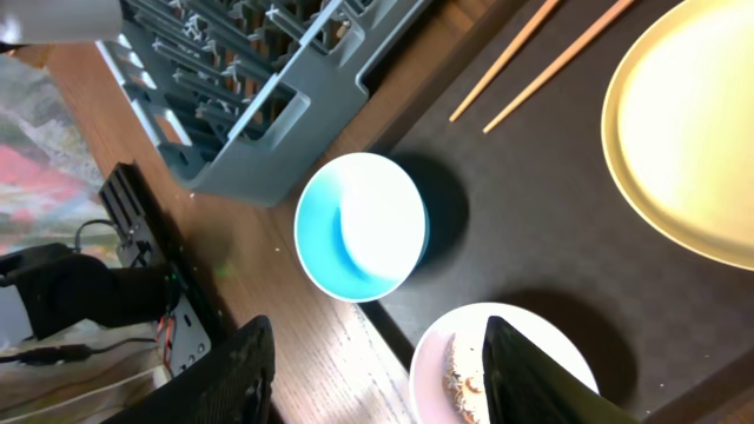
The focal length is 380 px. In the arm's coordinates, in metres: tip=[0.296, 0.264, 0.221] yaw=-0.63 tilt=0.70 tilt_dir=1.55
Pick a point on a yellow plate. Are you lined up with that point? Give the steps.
Yellow plate: at (679, 101)
Going straight down, the gripper lands at: (502, 288)
Error right in the image ≈ 0.120 m
Error up in the image ≈ 0.129 m
Image right, in the arm's axes = (cos(yaw), sin(yaw)) = (cos(-0.63), sin(-0.63)) = (0.808, -0.589)
Image up, in the arm's axes = (-sin(yaw), cos(yaw)) = (0.589, 0.808)
Move = error right × image right + error up × image up = 0.120 × (0.808, -0.589) + 0.129 × (0.589, 0.808) = (0.173, 0.034) m
Goal = tip + move = (0.296, 0.264) + (0.173, 0.034) = (0.469, 0.298) m
Length of the move = √(0.173² + 0.034²) = 0.176 m
Lined up (within 0.02 m)? 0.176 ≥ 0.02, so no
